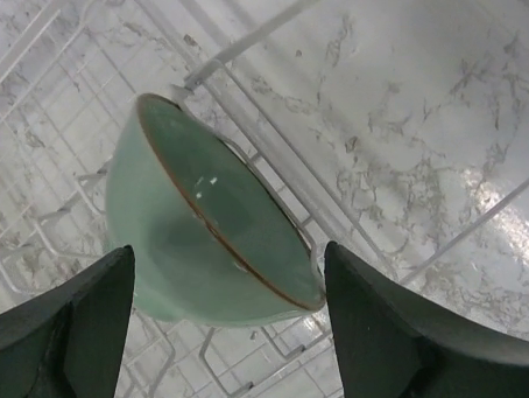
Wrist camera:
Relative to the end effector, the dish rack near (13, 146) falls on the left.
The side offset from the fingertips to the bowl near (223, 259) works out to 0.2 cm left.
